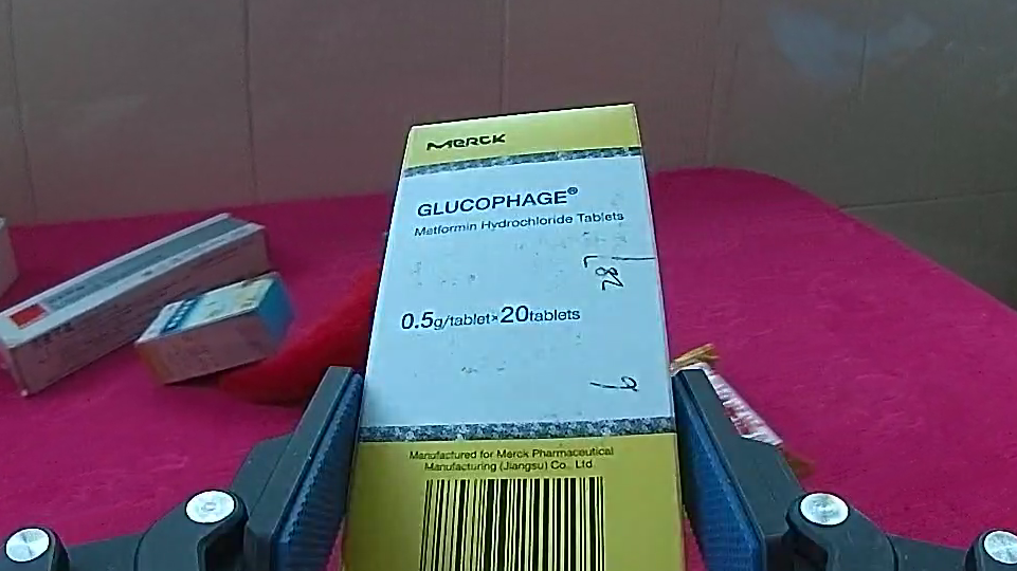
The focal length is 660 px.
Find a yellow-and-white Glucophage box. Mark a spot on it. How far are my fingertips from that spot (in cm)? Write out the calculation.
Where the fingertips would meet: at (518, 410), depth ≈ 12.9 cm
Yellow-and-white Glucophage box: at (518, 461), depth ≈ 10.0 cm
Ahead = object depth − fingertip depth = 10.0 − 12.9 = -2.9 cm
Right of the fingertips ≈ 0.0 cm
Down from the fingertips ≈ 0.0 cm
Distance = √(ahead² + right² + down²) = √((-2.9)² + 0.0² + 0.0²) = 2.9 cm
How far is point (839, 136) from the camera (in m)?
0.620
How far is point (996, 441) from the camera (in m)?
0.225
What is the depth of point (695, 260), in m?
0.404
